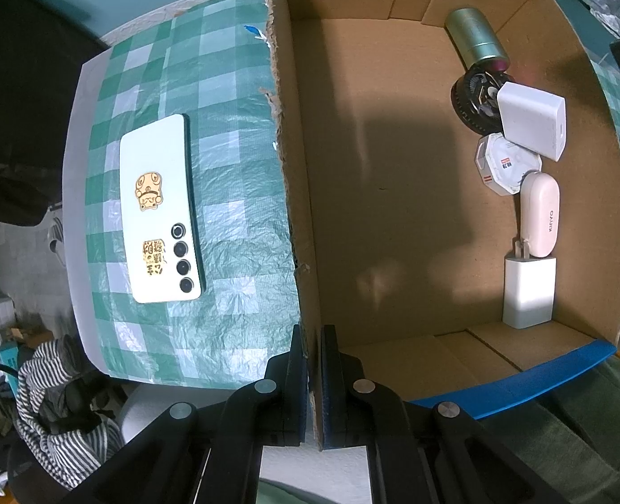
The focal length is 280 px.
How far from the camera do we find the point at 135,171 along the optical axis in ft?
0.667

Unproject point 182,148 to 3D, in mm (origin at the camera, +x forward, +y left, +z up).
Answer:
(201, 107, 87)

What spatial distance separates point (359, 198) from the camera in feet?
0.661

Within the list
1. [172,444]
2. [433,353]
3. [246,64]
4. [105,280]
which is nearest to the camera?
[172,444]

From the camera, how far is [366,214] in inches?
7.96

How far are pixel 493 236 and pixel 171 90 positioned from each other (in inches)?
12.55

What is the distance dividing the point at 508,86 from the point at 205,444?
0.270m

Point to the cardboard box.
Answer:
(295, 210)

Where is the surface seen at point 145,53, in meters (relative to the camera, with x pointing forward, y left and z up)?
(0.197, 0.177, 0.215)

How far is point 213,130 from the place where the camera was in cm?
20.3

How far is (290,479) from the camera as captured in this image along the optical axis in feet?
1.564

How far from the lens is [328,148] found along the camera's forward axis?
0.199 metres

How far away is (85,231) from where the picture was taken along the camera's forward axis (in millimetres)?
215

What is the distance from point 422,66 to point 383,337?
0.240 m

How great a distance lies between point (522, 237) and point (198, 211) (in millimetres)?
274

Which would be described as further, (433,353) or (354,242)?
(354,242)

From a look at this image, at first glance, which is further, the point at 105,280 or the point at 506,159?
the point at 105,280

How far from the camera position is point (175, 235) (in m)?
0.206
